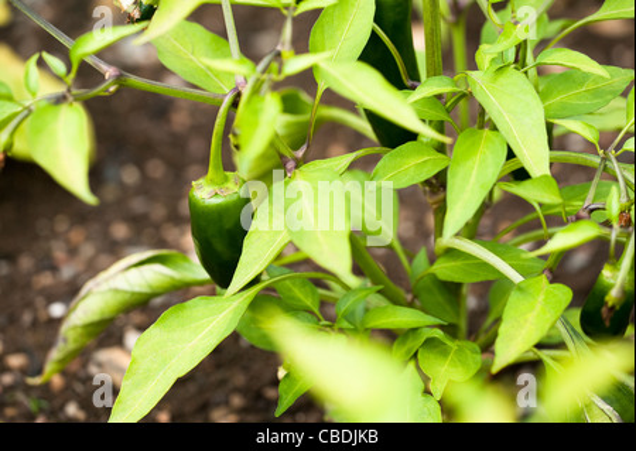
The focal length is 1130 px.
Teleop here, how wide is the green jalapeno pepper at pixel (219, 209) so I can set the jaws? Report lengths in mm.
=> 26 millimetres
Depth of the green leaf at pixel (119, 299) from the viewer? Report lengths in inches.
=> 22.2 inches
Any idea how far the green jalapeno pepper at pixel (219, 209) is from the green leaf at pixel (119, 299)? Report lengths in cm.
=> 10.7 centimetres
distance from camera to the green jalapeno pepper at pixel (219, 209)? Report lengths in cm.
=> 48.6 centimetres
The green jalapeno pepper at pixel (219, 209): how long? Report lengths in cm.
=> 8.5 centimetres
